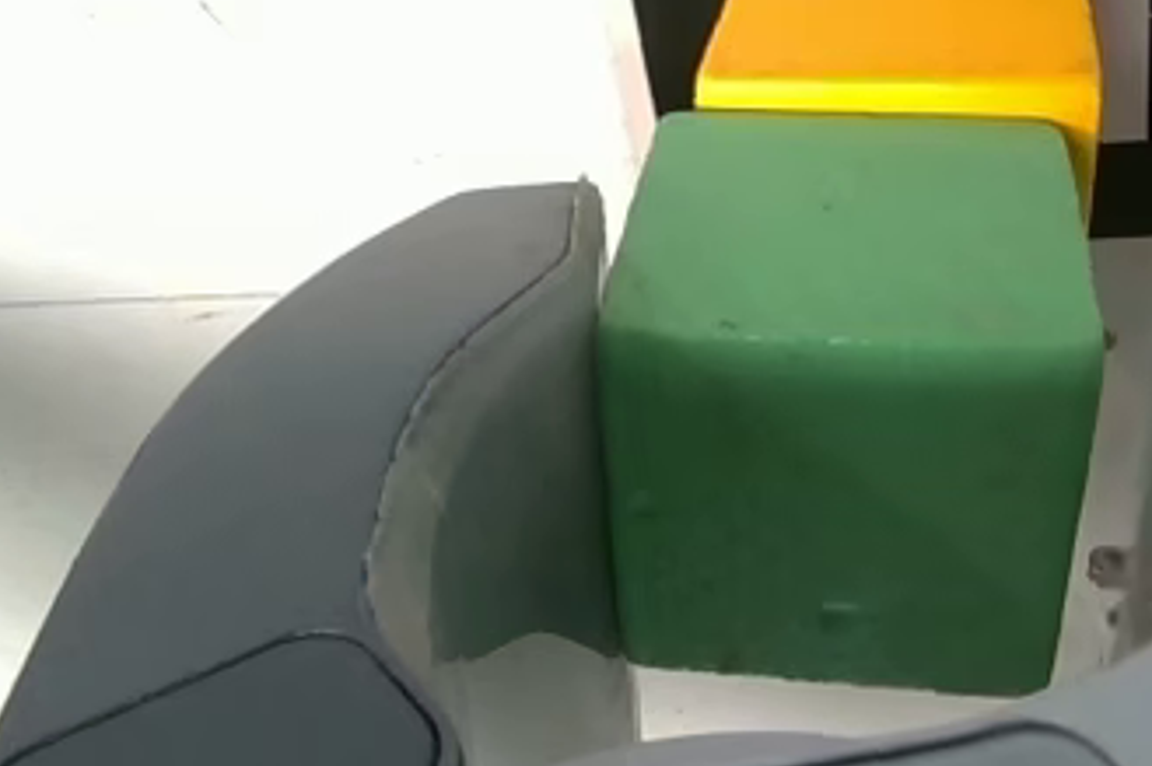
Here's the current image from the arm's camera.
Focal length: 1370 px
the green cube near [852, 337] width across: 0.039 m
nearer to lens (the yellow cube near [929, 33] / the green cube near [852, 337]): the green cube
